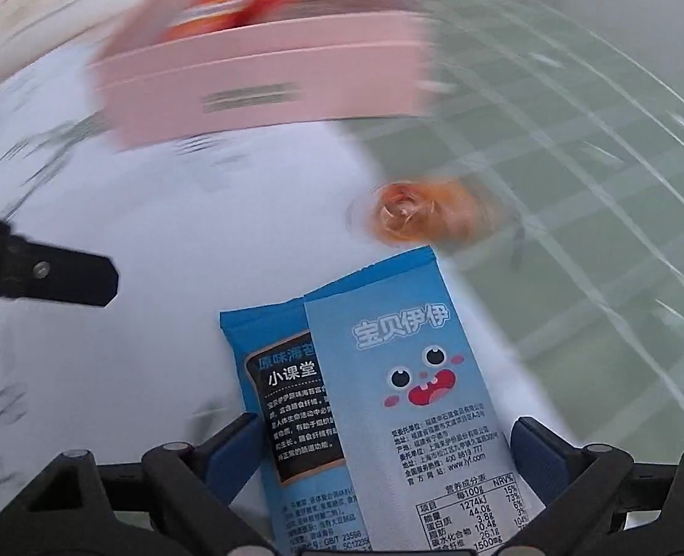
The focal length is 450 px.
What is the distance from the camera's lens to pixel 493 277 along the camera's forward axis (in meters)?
0.201

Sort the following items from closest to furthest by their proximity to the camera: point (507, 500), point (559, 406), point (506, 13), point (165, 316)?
point (507, 500), point (559, 406), point (165, 316), point (506, 13)

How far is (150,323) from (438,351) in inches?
5.61

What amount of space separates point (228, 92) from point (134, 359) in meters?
0.151

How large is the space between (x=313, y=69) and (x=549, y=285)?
6.38 inches

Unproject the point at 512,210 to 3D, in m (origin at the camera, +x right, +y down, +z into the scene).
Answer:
(0.086, -0.035, 0.221)

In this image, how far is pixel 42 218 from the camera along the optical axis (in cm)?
27.0

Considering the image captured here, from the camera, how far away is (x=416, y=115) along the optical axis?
0.262m

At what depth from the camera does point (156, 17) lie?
0.302 metres

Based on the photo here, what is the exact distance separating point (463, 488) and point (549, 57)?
0.326 m

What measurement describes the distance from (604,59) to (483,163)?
188 mm

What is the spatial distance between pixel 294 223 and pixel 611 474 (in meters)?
0.189

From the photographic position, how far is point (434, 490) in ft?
0.380

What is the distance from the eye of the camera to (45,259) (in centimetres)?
9.9

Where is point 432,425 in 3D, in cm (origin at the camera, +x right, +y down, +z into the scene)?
(2.6, 4.2, 12.6)

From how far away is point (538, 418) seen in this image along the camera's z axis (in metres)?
0.161

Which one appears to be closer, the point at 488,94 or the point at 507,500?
the point at 507,500

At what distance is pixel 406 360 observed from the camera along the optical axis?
0.444 feet

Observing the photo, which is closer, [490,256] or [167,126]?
[490,256]

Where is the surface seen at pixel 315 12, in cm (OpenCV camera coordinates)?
(-2.0, -16.8, 25.5)

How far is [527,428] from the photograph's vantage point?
0.115m

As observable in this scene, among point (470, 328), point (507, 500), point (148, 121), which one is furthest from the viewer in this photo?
point (148, 121)

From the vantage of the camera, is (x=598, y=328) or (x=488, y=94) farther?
(x=488, y=94)
